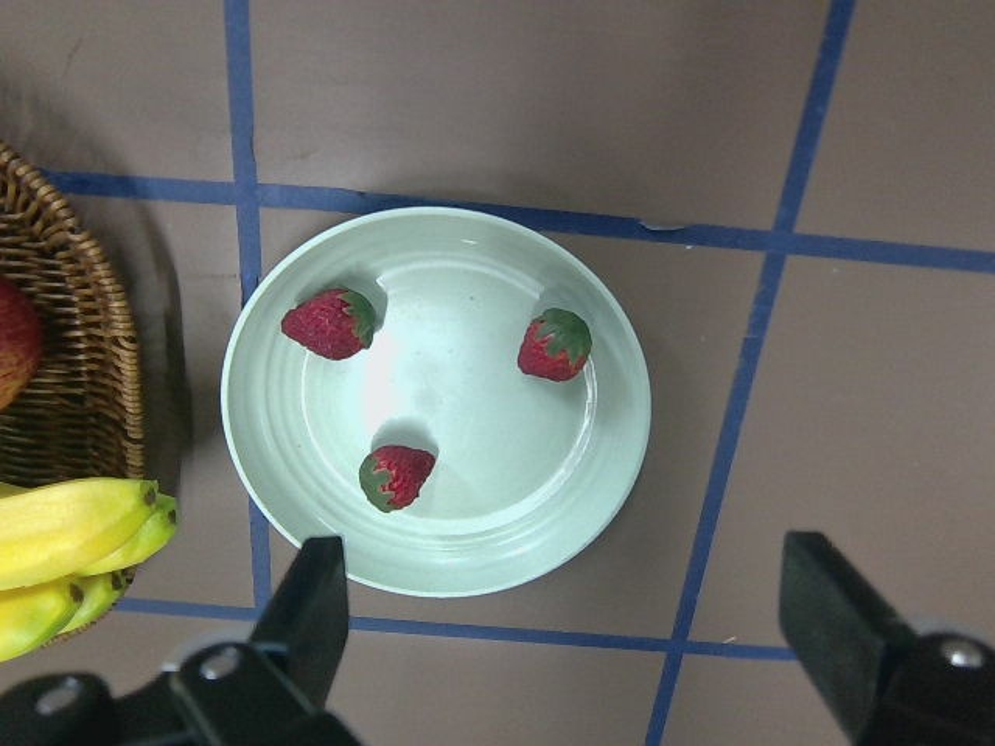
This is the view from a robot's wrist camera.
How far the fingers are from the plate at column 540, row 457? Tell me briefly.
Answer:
Close to 20.4 centimeters.
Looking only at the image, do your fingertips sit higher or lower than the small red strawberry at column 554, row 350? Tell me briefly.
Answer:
In the image, the fingertips appear lower than the small red strawberry at column 554, row 350.
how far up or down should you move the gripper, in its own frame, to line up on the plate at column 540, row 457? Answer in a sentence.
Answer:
Shift 4.6 centimeters down.
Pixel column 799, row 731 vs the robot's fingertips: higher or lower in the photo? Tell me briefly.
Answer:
Pixel column 799, row 731 is lower in the photo.
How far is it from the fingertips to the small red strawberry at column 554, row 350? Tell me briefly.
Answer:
16.2 centimeters away.
